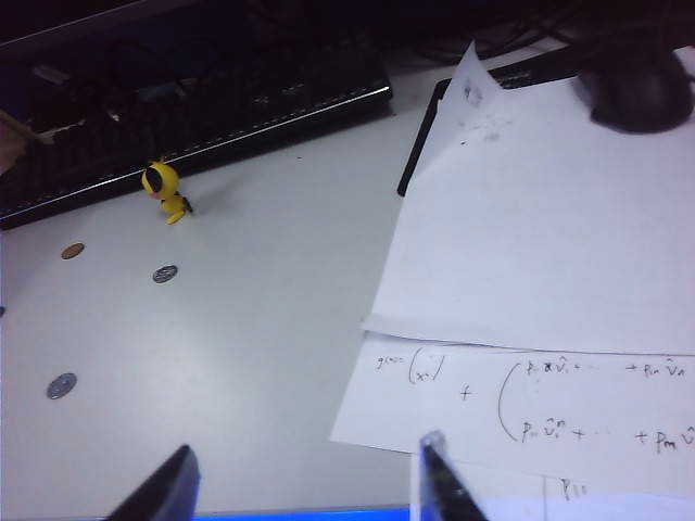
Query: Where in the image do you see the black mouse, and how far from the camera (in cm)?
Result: [635, 91], 35.3 centimetres
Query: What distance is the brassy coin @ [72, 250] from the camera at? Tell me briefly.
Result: The range from the camera to the brassy coin @ [72, 250] is 44.4 centimetres.
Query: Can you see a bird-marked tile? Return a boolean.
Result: false
